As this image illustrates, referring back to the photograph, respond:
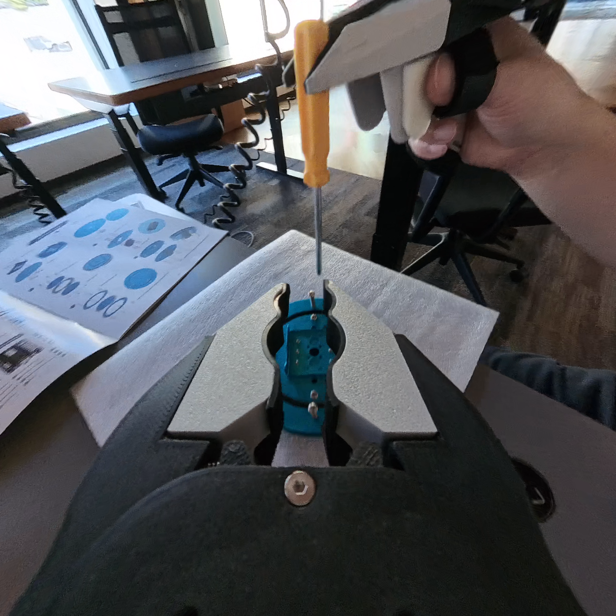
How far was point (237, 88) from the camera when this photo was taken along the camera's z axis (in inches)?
50.33

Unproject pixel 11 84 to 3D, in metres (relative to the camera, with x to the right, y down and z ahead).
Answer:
(-2.404, -1.815, 2.096)

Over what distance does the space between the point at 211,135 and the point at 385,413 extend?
6.591 ft

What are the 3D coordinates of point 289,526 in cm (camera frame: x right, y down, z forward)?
(-0.3, 3.8, 4.5)

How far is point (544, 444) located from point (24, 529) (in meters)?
0.363

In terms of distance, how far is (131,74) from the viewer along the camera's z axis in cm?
116.6

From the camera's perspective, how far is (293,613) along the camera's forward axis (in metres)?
0.037

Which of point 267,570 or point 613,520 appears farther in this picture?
point 613,520

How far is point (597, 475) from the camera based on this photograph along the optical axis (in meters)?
0.169

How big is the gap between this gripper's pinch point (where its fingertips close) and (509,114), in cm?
15.9

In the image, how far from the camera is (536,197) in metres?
0.204

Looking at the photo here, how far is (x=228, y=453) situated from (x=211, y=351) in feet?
0.123

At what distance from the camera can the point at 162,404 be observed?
0.232ft

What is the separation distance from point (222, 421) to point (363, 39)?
0.520ft

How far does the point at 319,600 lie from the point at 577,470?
0.758 ft

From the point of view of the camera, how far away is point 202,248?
37.2cm

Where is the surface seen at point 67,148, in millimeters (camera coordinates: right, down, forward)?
(-2126, -1408, 2285)

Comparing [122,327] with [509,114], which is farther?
[122,327]

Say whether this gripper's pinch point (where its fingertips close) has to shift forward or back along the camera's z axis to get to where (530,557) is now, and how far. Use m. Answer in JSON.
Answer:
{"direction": "back", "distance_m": 0.108}

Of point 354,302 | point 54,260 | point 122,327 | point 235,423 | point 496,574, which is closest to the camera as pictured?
point 496,574

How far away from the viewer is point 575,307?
1.087m

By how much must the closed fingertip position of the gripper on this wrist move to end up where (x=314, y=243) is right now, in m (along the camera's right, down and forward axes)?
(0.009, -0.076, 0.207)

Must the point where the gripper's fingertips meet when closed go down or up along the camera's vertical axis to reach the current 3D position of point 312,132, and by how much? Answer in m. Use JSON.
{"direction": "up", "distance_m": 0.079}

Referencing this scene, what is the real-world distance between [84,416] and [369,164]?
7.940 ft

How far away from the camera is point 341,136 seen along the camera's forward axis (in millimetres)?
2625

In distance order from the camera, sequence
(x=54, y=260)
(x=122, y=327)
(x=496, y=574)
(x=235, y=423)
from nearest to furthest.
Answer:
(x=496, y=574), (x=235, y=423), (x=122, y=327), (x=54, y=260)

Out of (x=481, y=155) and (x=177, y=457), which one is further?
(x=481, y=155)
